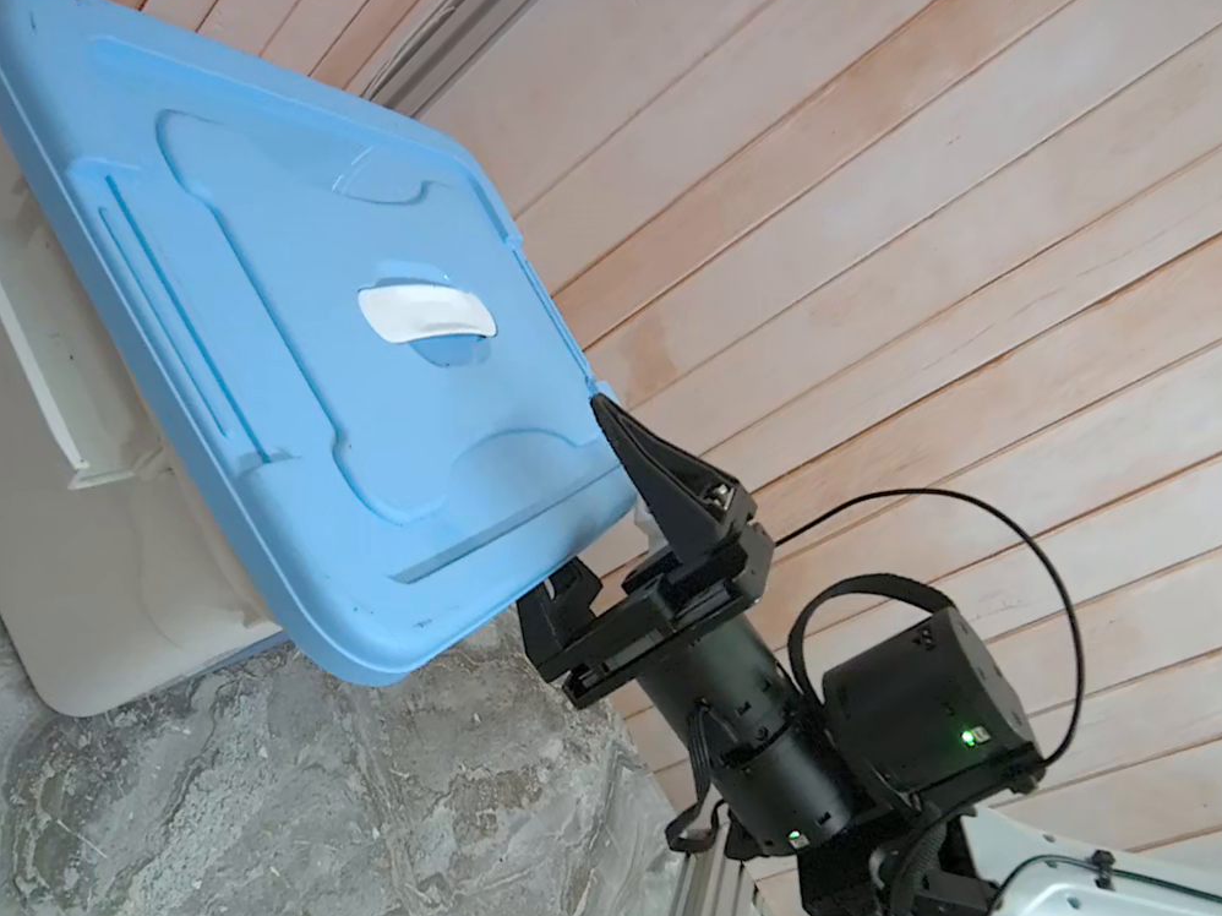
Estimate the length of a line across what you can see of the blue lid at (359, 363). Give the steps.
Physical size ≈ 24.0 cm
Opposite edges: (165, 23), (501, 611)
Size in the image = √((501 - 165)² + (611 - 23)²) = 677 px
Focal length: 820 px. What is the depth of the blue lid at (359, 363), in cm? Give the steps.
Distance = focal length · physical size / size in the image = 820 · 24.0 / 677 = 29.1 cm
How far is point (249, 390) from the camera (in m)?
0.262
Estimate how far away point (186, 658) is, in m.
0.318
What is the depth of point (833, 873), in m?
0.363
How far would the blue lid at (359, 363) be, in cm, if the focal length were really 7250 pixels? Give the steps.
Distance = focal length · physical size / size in the image = 7250 · 24.0 / 677 = 257.0 cm
